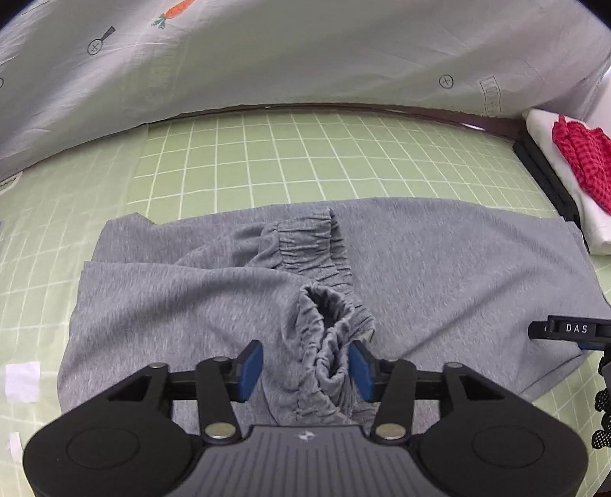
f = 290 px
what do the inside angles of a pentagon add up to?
540 degrees
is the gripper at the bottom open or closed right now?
it's open, with its two fingertips held apart.
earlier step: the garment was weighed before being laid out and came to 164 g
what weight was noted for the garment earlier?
it was noted as 164 g.
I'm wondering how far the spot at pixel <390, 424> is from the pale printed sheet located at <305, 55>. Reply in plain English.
roughly 17 inches
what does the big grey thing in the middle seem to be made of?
it looks like soft, stretchy fabric.
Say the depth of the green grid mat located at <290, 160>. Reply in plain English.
Depth: 14 inches.
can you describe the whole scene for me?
a grey garment with a gathered band lies partly folded on a green surface with pale grid lines. a black gripper with blue tips reaches in from the bottom, and a whitish sheet with little food and kitchen drawings runs along the back. over on the right there's some folded white material with something red on top, plus part of another black device.
